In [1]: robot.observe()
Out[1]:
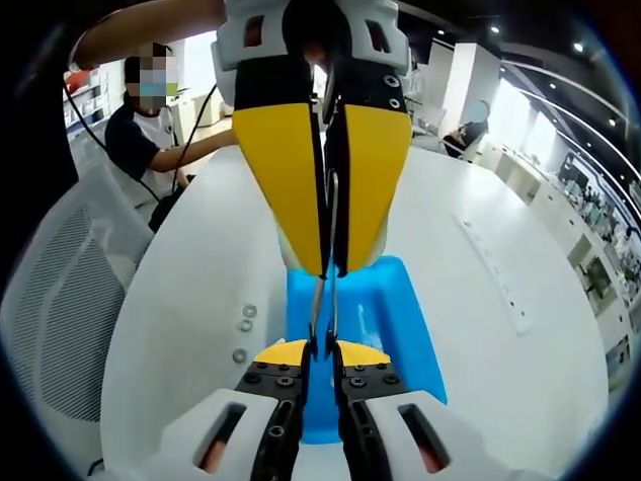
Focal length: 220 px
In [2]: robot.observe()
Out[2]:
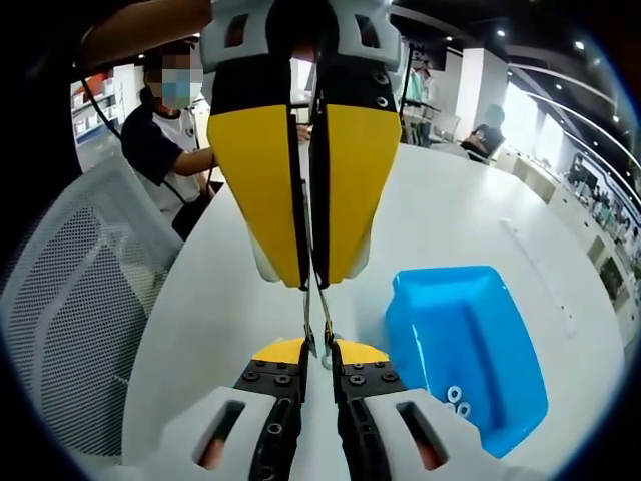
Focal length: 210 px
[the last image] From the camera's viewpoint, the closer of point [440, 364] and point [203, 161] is point [440, 364].
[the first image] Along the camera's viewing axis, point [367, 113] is 5cm out.
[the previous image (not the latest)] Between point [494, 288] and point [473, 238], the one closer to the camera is point [494, 288].
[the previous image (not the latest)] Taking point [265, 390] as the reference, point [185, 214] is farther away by 26cm.
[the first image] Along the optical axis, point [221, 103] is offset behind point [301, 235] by 338cm.
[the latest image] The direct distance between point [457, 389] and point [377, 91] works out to 20cm.
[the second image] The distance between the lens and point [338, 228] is 5cm.
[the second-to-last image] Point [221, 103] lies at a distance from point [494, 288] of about 490cm.
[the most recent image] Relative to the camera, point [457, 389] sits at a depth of 12cm.
